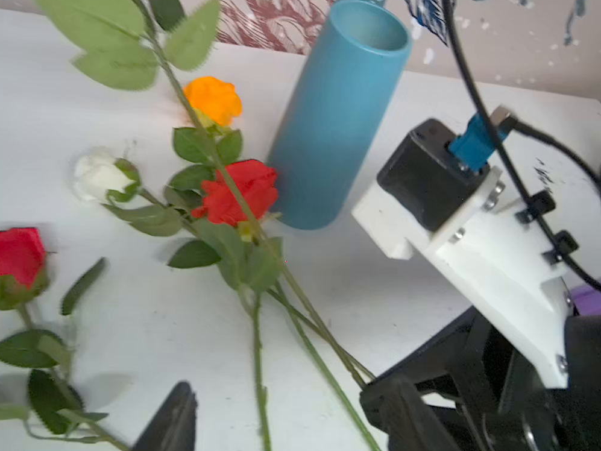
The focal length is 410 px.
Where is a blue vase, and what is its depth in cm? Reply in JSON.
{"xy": [358, 55], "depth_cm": 30.3}
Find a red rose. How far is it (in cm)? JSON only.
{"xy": [250, 172], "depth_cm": 37.9}
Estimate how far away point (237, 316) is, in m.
0.371
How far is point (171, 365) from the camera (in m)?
0.333
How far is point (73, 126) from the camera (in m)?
0.460
